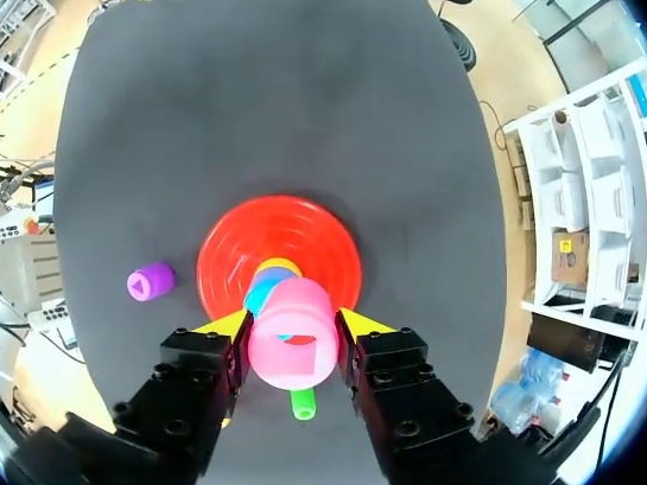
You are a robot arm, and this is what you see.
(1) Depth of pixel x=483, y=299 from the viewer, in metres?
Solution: 0.299 m
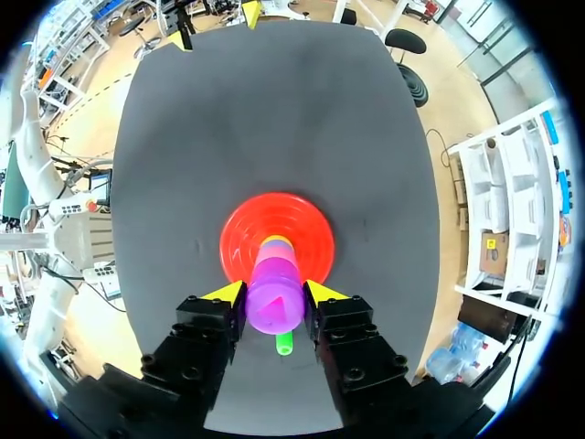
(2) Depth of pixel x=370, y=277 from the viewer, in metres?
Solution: 0.285 m
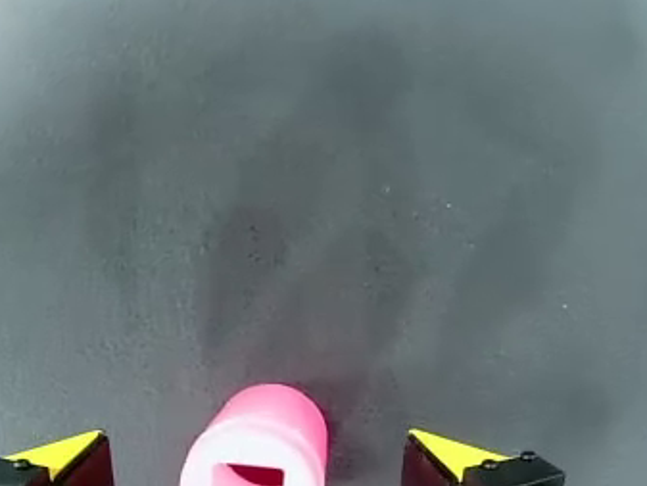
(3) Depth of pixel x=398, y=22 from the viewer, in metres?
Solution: 0.163 m
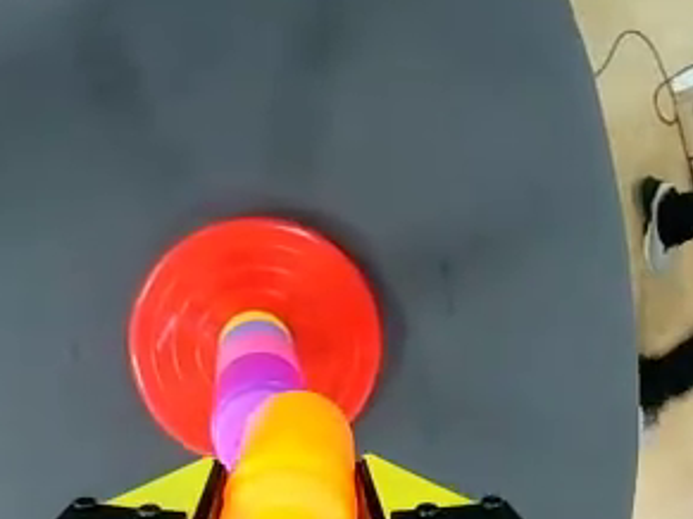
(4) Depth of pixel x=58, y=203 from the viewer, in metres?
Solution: 0.319 m
